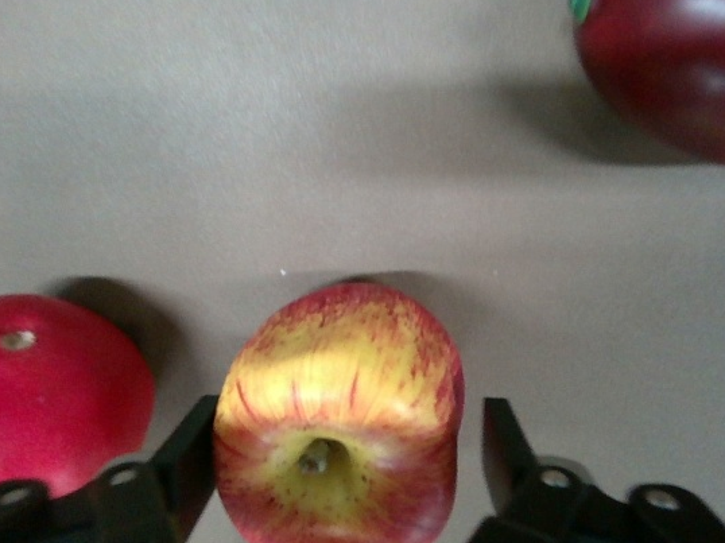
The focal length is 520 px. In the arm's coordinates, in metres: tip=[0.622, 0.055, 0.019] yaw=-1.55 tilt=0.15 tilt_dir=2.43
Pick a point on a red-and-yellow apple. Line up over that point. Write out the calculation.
Red-and-yellow apple: pixel (340, 437)
Going straight down, the gripper lands at: (354, 433)
Offset right in the image ≈ 0.002 m
Offset up in the image ≈ 0.021 m
Image right, in the arm's axes = (cos(yaw), sin(yaw)) = (cos(-1.55), sin(-1.55)) = (0.021, -1.000)
Image up, in the arm's axes = (-sin(yaw), cos(yaw)) = (1.000, 0.021)
Move = offset right × image right + offset up × image up = 0.002 × (0.021, -1.000) + 0.021 × (1.000, 0.021) = (0.021, -0.002) m
Goal = tip + move = (0.622, 0.055) + (0.021, -0.002) = (0.643, 0.053) m
Distance to move = √(0.021² + (-0.002)²) = 0.021 m
Lined up before moving (within 0.02 m)? 0.021 ≥ 0.02, so no
